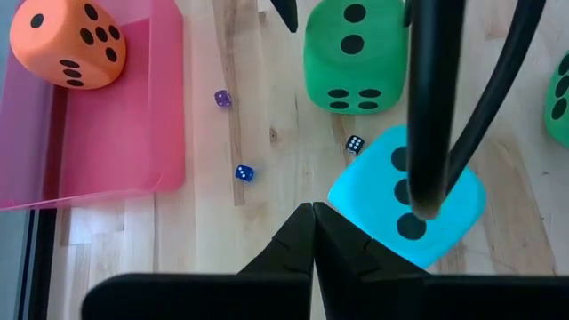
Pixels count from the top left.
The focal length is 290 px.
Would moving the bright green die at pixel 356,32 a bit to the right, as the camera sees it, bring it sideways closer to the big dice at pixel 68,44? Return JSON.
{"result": "no"}
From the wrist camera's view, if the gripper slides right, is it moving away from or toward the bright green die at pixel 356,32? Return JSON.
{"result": "toward"}
